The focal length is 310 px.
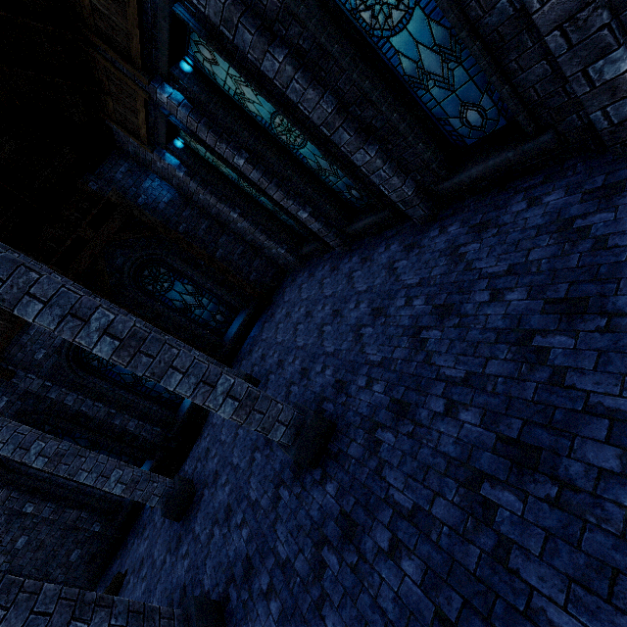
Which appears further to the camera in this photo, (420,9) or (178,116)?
(178,116)

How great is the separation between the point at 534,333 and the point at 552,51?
2.79 meters

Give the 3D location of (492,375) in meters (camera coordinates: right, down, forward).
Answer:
(1.87, 0.65, 3.28)

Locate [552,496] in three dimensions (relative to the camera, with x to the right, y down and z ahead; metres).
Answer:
(1.80, 1.38, 2.37)

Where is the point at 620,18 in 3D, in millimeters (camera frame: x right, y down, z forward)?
(2662, -2560, 2717)

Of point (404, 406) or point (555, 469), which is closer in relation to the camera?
point (555, 469)

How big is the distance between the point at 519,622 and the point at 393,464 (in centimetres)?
162

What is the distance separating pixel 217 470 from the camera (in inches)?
292

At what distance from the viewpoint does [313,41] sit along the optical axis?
4.39 m

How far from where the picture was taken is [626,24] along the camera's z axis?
2.73 metres

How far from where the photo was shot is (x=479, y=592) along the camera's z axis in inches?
94.1

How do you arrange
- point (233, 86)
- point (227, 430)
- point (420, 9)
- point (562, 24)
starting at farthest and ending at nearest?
1. point (227, 430)
2. point (233, 86)
3. point (420, 9)
4. point (562, 24)

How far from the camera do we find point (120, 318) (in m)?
3.69

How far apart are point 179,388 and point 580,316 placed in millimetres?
4383

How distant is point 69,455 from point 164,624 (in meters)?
4.35

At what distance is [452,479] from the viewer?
9.90 feet

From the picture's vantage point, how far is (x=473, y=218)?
501 cm

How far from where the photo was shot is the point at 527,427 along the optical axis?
9.03 feet

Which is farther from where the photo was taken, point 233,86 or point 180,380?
point 233,86

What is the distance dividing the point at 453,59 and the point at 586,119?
1.73 metres

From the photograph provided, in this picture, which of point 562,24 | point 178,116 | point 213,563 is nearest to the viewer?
point 562,24

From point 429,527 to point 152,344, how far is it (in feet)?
11.7

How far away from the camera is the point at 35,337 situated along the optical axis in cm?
932
